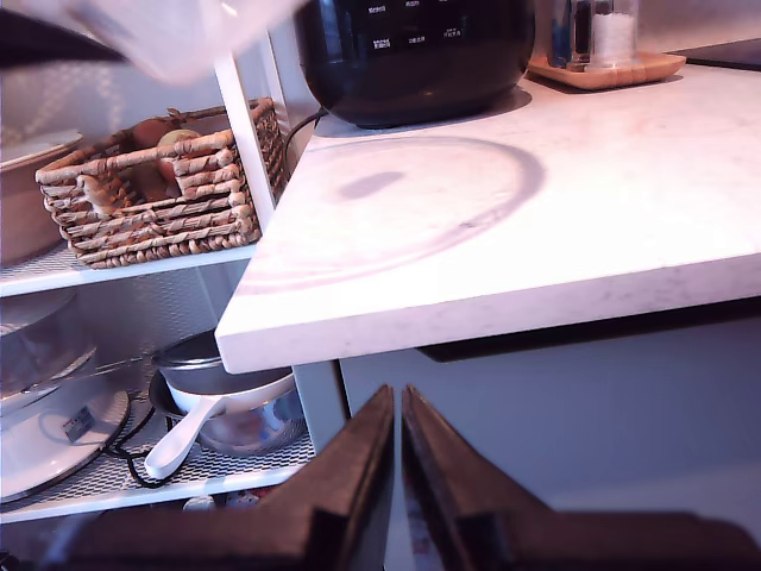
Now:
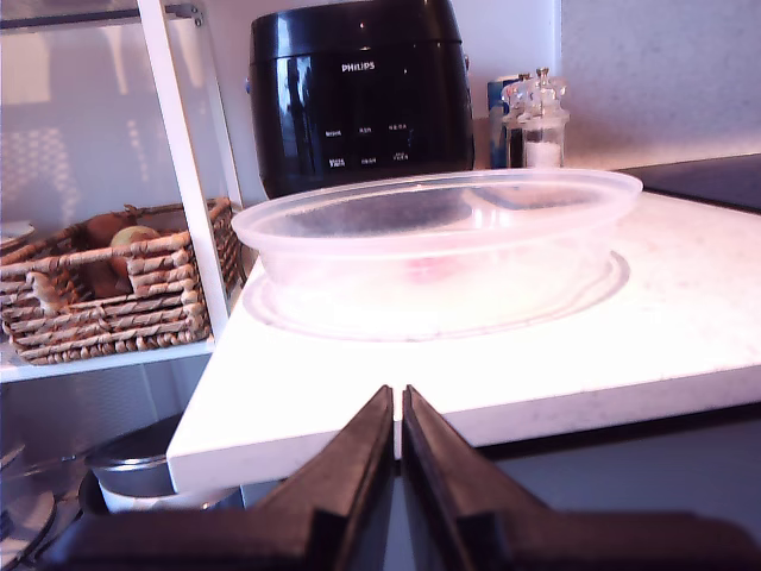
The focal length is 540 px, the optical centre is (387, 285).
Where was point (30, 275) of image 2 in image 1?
[80, 178]
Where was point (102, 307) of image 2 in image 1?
[153, 210]
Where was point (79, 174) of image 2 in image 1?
[120, 79]
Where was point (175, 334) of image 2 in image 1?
[226, 237]
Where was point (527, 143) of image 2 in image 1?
[595, 16]
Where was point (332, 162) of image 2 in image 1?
[376, 43]
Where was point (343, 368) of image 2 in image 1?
[393, 252]
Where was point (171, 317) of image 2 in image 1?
[221, 219]
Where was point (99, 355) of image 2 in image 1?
[154, 258]
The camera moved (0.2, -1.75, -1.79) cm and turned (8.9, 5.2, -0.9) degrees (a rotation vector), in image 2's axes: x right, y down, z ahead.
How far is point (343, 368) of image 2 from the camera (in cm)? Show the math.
Match in image 1: (393, 252)
Lens distortion: small
Corrected for the turn = (393, 252) rotated by (-8.9, -5.2, 0.9) degrees = (344, 336)
Disparity in y = 336 − 368 = -32 px
Pixels from centre = 336 − 285 = 51 px
Depth = (focal length × move down − pixels from centre × move ahead) ÷ disparity = (540 × (-1.75) − 51 × (-1.79)) ÷ (-32) = (-945 − (-91.29)) ÷ (-32) = -853.71 ÷ (-32) = 26.7 cm
